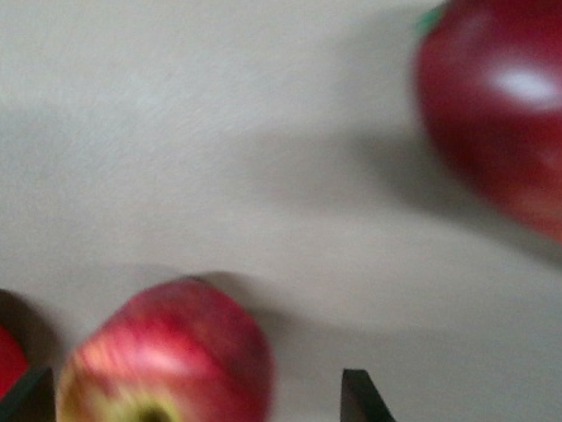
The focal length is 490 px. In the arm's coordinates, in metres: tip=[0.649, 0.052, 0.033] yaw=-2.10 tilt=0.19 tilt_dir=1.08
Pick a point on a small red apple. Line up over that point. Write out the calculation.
Small red apple: pixel (162, 393)
Where the gripper would land: (197, 396)
Gap right in the picture ≈ -0.004 m
Gap up in the picture ≈ 0.013 m
Picture right, in the arm's axes = (cos(yaw), sin(yaw)) = (cos(-2.10), sin(-2.10)) = (-0.505, -0.863)
Picture up, in the arm's axes = (-sin(yaw), cos(yaw)) = (0.863, -0.505)
Move = gap right × picture right + gap up × picture up = -0.004 × (-0.505, -0.863) + 0.013 × (0.863, -0.505) = (0.013, -0.003) m
New position = tip + move = (0.649, 0.052) + (0.013, -0.003) = (0.662, 0.049) m
Distance to move = √(0.013² + (-0.003)²) = 0.013 m
Lined up to begin with (within 0.02 m)? 0.013 < 0.02, so yes
